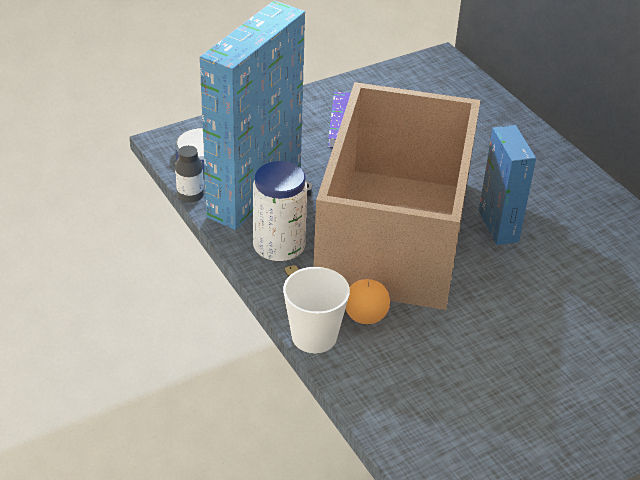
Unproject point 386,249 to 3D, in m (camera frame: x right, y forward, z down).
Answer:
(0.094, 1.586, 0.013)

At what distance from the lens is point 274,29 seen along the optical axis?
1.638 metres

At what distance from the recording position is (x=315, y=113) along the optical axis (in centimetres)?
199.9

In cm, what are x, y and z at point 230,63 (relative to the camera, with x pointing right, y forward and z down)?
(-12.5, 156.6, -24.7)

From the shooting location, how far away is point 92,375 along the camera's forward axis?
2.484 m

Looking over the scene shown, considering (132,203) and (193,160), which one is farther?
(132,203)

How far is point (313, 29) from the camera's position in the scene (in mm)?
3606

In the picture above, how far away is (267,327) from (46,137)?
170.9 cm

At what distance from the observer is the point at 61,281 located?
2.703m

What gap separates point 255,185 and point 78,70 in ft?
6.251

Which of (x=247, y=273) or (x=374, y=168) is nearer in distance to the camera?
(x=247, y=273)

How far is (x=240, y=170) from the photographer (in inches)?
66.63

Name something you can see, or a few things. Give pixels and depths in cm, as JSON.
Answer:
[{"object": "bottle", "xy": [189, 175], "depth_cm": 176.6}, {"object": "jar", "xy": [279, 211], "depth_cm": 163.3}]

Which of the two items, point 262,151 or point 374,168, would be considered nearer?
point 262,151

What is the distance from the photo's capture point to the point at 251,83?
5.314ft

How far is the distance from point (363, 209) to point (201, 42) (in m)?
2.106

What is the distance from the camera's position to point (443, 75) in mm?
2105

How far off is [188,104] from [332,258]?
1752 mm
